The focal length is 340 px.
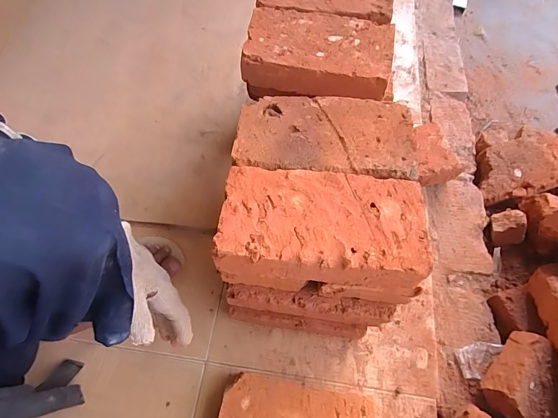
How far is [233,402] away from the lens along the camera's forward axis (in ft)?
1.424

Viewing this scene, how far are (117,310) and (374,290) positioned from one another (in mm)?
255

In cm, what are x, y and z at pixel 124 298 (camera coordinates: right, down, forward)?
(-14.6, 8.5, 32.3)

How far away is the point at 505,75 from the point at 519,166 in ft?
1.152

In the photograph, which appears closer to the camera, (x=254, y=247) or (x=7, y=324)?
(x=7, y=324)

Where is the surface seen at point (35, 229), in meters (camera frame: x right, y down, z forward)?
(-0.127, 0.011, 0.179)

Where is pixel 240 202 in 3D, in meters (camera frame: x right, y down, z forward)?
(-0.037, -0.006, 0.331)

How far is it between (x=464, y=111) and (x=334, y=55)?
42.9 cm

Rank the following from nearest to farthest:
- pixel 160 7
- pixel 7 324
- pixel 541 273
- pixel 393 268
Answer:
pixel 7 324
pixel 393 268
pixel 541 273
pixel 160 7

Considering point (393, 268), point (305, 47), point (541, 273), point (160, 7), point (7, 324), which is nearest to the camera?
point (7, 324)

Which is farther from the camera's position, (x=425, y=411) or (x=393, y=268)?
(x=425, y=411)

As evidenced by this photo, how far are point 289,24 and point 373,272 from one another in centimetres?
34.5

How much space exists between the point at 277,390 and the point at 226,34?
0.739 meters

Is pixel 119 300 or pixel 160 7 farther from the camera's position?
pixel 160 7

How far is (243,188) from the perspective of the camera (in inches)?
13.36

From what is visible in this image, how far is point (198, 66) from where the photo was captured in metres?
0.758

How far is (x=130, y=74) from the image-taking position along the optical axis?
76.2 centimetres

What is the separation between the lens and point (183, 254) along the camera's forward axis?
22.51 inches

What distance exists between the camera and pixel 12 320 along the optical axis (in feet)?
0.654

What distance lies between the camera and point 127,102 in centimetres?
72.5

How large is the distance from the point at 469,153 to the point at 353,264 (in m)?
0.505

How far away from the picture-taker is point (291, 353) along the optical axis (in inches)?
19.84

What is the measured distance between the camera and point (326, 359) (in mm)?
499
